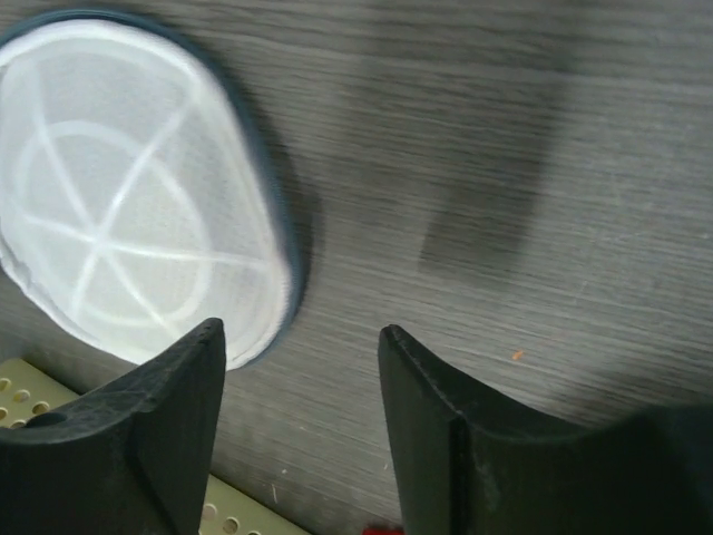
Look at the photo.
Could you estimate how far the surface at (569, 69) is from the camera? Roughly is fine. Don't use digits.
Thirteen centimetres
Need depth of the surface at (569, 404) from the camera. Roughly is fine. Don't use digits.
Eighteen centimetres
In three-dimensional space, how far apart are the surface at (248, 32) and the surface at (569, 404)? Roughly is fine. Don't use digits.
Seventeen centimetres
Is it the case that the surface at (568, 52) is closer to the camera than the surface at (496, 272)? Yes or no?
Yes
Please report the distance between the lens and the surface at (553, 171). Roughly is fine. Don't use digits.
Fourteen centimetres
The surface at (248, 32) is how far from the camera? Roughly is fine. Don't use digits.
Fifteen centimetres
